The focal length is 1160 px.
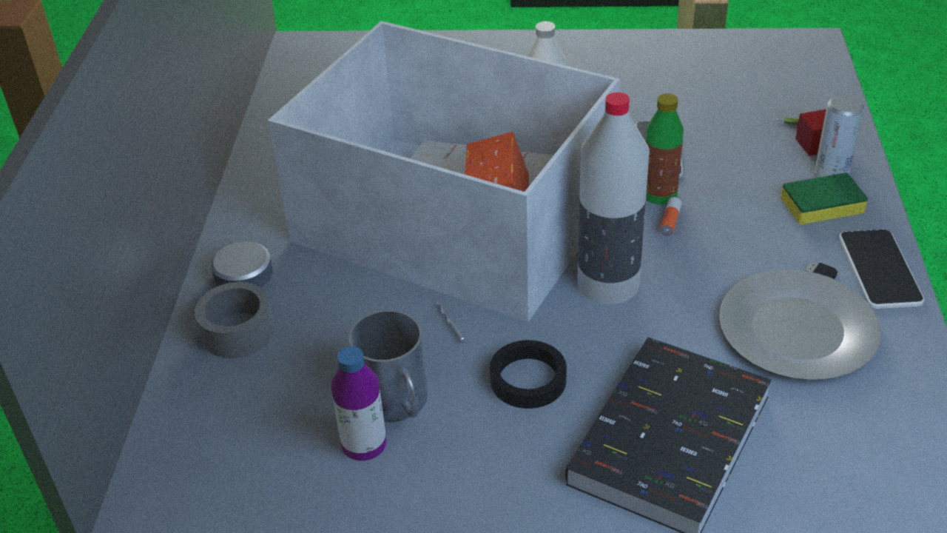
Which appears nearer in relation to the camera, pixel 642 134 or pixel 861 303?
pixel 861 303

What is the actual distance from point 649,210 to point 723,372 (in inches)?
14.86

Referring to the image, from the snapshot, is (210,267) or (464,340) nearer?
(464,340)

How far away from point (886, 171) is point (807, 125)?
142mm

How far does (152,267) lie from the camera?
5.099 ft

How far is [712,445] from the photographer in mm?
1378

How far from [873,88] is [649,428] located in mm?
2170

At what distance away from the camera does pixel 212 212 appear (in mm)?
1808

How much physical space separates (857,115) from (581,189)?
1.585 feet

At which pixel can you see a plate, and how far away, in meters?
(800, 324), 1.565 meters

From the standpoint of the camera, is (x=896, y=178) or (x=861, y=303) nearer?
(x=861, y=303)

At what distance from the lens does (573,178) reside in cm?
158.9

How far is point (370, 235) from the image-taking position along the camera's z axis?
5.404 ft

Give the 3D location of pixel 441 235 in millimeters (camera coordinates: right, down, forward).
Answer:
(-44, -43, 1573)

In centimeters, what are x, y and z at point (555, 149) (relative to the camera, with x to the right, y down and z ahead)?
(12.7, -17.9, 177.6)

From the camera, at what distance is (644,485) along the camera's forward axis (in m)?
1.338

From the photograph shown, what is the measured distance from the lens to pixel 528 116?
1.762 meters

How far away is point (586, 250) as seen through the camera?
5.163 feet
